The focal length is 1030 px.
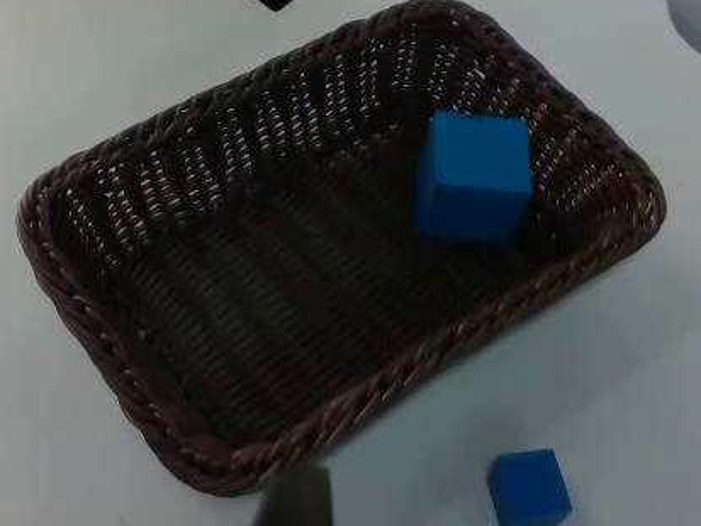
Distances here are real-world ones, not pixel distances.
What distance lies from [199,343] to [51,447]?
88 millimetres

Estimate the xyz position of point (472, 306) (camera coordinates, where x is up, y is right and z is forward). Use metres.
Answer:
(-0.023, 0.065, 0.561)

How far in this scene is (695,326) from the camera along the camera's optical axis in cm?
58.5

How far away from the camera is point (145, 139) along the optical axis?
520 millimetres

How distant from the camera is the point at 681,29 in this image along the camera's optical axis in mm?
745

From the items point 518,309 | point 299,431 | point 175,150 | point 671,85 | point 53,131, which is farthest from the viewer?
point 671,85

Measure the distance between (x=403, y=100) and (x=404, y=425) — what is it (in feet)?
0.671

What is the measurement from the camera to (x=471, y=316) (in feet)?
1.608

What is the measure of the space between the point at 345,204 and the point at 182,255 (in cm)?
9.8

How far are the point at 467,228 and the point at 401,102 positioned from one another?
0.105 metres

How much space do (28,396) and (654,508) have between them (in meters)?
0.314

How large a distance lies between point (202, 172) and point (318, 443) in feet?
0.590

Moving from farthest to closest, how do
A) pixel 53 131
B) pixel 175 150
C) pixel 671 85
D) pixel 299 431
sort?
pixel 671 85
pixel 53 131
pixel 175 150
pixel 299 431

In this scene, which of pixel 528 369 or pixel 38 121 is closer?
pixel 528 369

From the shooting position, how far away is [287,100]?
0.565 meters

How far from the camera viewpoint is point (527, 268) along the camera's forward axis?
57.8 centimetres

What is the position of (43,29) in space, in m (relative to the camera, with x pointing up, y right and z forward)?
(0.148, -0.194, 0.643)

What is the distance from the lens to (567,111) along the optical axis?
56.8 centimetres

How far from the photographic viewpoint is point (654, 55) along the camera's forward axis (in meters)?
0.700

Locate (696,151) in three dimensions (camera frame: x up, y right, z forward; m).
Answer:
(0.069, 0.212, 0.657)

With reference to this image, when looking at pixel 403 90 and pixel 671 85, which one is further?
pixel 671 85

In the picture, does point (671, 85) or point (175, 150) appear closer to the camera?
point (175, 150)

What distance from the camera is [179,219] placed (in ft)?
1.844
